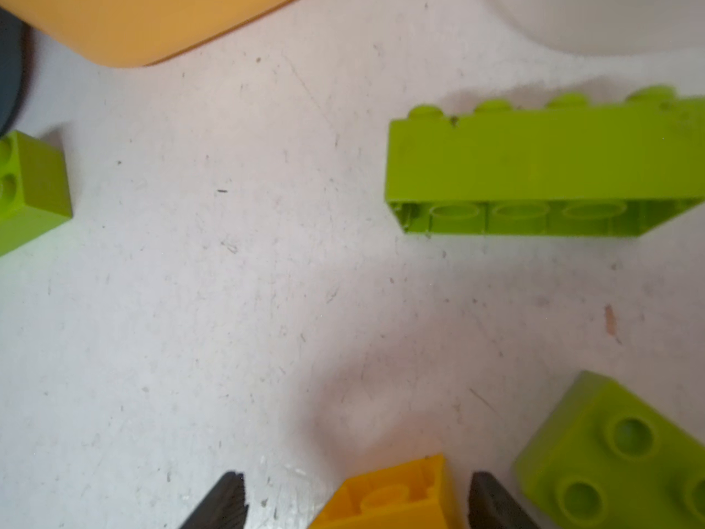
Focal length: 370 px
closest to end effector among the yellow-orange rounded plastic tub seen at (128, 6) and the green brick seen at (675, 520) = The green brick
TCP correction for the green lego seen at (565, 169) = 5 cm right; 7 cm up
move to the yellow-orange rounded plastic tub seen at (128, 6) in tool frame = 7 cm left; 11 cm up; 8 cm forward
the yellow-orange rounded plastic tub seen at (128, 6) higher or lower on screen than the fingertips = Higher
